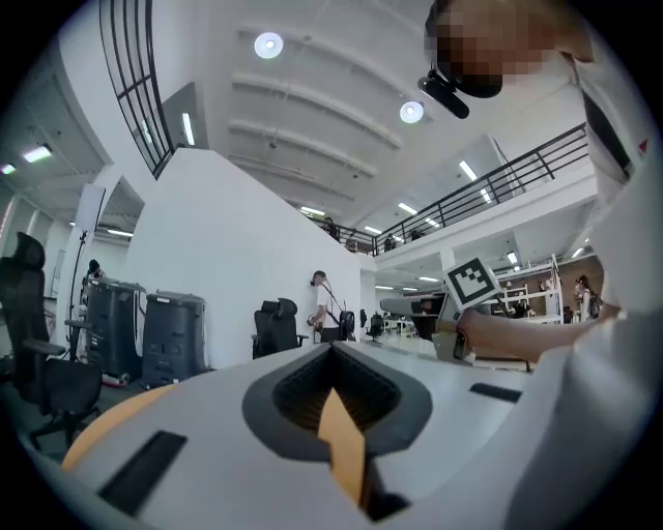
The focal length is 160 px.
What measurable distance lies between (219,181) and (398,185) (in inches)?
204.55

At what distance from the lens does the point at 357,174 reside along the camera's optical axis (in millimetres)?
5690

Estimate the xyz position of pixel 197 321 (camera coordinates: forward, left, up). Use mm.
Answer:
(1228, 1341, -561)

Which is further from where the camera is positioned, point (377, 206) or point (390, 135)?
point (377, 206)

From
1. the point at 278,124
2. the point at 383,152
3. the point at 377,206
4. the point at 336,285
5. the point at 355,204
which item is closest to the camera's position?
the point at 336,285

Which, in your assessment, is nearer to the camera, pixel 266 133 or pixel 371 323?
pixel 266 133

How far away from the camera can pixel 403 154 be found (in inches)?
174.82

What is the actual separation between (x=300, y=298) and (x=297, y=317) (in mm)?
293

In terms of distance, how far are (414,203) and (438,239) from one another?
13.079 ft

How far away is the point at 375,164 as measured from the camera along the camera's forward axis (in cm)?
522.1

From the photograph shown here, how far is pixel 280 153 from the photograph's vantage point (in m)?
4.707

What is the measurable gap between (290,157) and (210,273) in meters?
5.107

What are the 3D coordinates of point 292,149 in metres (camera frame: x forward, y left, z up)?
(4.587, 1.340, 4.024)

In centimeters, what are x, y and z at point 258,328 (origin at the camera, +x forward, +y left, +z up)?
(179.9, 92.6, -80.5)

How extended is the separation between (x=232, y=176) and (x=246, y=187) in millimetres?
342

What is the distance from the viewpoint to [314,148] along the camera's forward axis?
441.2 centimetres

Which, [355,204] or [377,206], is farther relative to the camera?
[355,204]

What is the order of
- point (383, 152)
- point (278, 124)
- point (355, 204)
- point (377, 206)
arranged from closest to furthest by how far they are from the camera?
point (278, 124) → point (383, 152) → point (377, 206) → point (355, 204)

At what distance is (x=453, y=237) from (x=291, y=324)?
145.10 inches

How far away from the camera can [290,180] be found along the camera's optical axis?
234.22 inches

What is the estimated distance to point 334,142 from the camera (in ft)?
14.512

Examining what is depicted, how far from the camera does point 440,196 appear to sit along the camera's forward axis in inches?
222.26

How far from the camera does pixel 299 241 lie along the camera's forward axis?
8.427ft
